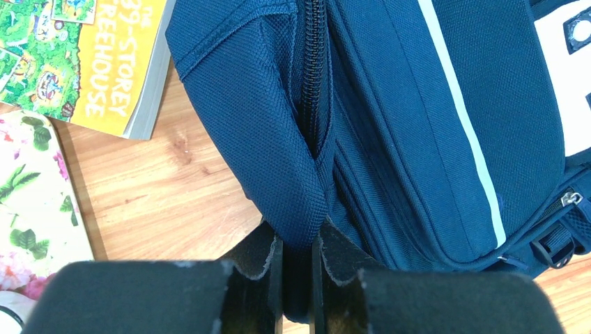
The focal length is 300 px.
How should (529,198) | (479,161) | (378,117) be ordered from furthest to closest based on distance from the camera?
(529,198)
(479,161)
(378,117)

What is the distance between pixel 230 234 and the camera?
0.279m

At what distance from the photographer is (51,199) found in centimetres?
26.7

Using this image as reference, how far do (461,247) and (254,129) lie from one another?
15.5 cm

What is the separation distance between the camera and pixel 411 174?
16.1 cm

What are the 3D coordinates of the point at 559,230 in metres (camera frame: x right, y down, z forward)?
(0.217, 0.051, 0.250)

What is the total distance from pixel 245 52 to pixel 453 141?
0.441 ft

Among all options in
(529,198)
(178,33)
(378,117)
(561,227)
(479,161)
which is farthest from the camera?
(561,227)

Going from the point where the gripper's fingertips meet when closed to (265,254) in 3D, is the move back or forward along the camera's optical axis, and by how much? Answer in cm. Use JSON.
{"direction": "back", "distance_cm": 6.7}

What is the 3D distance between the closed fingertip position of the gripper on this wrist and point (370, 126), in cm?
5.5

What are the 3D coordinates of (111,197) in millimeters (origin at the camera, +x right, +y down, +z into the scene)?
(-175, 26, 275)

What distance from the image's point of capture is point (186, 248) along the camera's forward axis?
0.903 ft

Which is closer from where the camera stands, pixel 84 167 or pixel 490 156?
pixel 490 156

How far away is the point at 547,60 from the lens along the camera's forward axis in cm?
21.9

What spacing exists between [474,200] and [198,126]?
23.8 cm

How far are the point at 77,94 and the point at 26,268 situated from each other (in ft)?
0.516

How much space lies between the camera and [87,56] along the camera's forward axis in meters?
0.254

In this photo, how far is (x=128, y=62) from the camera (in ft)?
0.827

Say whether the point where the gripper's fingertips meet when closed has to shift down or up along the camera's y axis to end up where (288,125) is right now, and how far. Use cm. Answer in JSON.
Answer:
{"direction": "up", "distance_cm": 3.2}

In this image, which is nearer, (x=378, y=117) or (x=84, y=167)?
(x=378, y=117)

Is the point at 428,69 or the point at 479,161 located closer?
the point at 428,69

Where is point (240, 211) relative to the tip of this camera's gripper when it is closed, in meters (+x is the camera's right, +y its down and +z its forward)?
(-0.056, 0.022, 0.133)

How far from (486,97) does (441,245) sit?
101 millimetres

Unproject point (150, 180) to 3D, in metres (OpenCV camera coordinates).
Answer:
(-0.141, 0.010, 0.279)

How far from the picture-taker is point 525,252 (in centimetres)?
24.1

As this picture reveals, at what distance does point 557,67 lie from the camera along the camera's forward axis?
0.720 ft

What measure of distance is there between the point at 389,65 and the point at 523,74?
11.8cm
